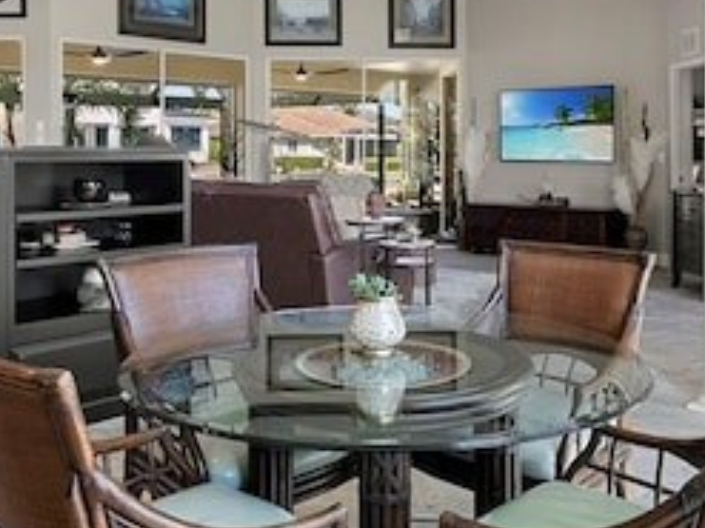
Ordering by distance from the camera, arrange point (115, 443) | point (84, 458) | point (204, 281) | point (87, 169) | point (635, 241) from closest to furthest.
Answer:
point (84, 458), point (115, 443), point (204, 281), point (87, 169), point (635, 241)

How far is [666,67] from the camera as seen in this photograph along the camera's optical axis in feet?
25.7

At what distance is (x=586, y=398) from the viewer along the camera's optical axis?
1942 mm

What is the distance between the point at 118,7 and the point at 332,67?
8.50ft

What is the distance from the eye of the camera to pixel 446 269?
8415 millimetres

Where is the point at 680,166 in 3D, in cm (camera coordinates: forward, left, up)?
(774, -300, 91)

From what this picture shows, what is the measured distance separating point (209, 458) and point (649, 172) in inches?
261

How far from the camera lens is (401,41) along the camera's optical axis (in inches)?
369

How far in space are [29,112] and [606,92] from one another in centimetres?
546

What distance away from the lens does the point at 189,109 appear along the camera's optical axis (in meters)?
8.93

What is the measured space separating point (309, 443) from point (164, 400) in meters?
0.42

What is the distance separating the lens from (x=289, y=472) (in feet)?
7.12

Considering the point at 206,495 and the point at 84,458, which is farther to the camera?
the point at 206,495

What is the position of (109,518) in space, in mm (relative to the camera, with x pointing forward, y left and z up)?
(1364, 365, -374)

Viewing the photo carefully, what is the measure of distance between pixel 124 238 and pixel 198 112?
16.5 ft

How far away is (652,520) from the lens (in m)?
1.38

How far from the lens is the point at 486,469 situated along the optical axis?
89.6 inches

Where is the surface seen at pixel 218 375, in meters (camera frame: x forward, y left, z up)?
(2.13, 0.32, -0.26)

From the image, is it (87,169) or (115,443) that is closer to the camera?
(115,443)

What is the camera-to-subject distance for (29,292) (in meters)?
4.12

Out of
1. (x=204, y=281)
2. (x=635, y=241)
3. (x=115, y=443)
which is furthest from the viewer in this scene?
(x=635, y=241)

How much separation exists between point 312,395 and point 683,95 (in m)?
6.81
